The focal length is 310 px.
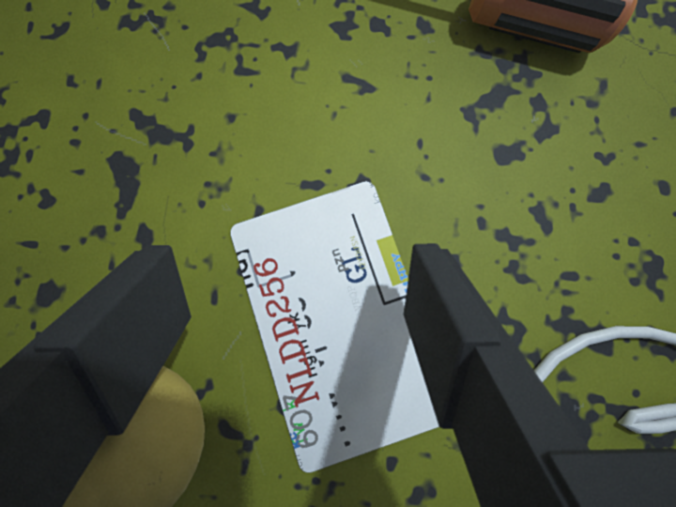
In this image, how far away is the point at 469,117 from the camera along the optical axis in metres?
0.116

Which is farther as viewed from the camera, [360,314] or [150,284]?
[360,314]

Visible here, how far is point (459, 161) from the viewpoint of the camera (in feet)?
0.373

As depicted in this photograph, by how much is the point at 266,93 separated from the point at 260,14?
0.034 m

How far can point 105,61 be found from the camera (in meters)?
0.121

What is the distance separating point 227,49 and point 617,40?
0.150 metres

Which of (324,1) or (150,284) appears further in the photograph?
(324,1)

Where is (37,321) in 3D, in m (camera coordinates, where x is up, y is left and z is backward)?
(-0.024, 0.105, -0.108)

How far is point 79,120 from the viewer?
0.387ft

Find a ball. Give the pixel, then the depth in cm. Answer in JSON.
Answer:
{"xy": [147, 452], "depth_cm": 7.0}

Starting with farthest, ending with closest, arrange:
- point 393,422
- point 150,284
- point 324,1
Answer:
point 324,1 > point 393,422 > point 150,284

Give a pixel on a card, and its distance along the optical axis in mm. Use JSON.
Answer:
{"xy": [335, 325], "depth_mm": 106}

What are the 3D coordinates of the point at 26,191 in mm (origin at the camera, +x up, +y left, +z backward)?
(23, 114, -115)

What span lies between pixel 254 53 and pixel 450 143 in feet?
0.270

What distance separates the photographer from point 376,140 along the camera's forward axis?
0.115m

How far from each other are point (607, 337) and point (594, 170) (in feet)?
0.193

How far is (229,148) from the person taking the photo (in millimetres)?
116

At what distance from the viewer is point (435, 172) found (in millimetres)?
113

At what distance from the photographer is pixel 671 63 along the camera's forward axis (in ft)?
0.386
